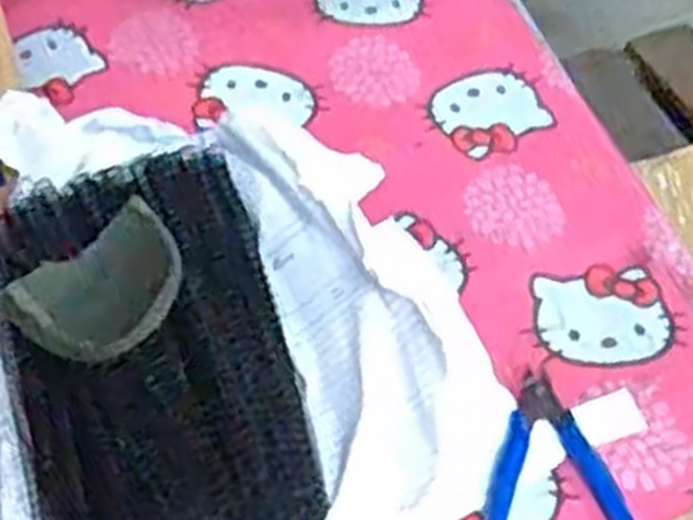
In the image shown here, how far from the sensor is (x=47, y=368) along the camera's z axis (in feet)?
1.862

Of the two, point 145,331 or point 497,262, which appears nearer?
point 145,331

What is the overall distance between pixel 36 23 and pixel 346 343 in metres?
0.411

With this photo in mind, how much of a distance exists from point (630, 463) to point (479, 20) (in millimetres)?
363

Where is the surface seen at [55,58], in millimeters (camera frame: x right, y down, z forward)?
(-207, -143, 798)

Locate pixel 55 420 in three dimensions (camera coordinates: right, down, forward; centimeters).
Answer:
(-14.6, 8.0, 55.9)

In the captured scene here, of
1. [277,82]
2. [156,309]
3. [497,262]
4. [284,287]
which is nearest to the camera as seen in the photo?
[156,309]

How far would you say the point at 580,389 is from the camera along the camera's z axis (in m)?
0.637

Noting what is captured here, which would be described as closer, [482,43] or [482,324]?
[482,324]

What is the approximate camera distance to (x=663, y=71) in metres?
1.757

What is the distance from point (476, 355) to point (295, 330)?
0.110 m

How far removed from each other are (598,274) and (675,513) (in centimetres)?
15.8

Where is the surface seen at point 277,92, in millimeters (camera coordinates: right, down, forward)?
(-48, -116, 781)

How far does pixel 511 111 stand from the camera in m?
0.780

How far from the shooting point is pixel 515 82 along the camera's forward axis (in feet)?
2.608

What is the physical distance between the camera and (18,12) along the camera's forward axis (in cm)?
84.5

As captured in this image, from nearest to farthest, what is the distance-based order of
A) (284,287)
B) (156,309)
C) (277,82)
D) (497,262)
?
(156,309) → (284,287) → (497,262) → (277,82)

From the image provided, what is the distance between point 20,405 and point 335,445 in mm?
162

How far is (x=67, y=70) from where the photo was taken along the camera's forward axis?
79.4 cm

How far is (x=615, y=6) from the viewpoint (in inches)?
70.42

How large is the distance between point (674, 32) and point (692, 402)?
1223mm

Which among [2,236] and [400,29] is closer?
[2,236]

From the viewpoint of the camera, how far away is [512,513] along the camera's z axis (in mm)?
594
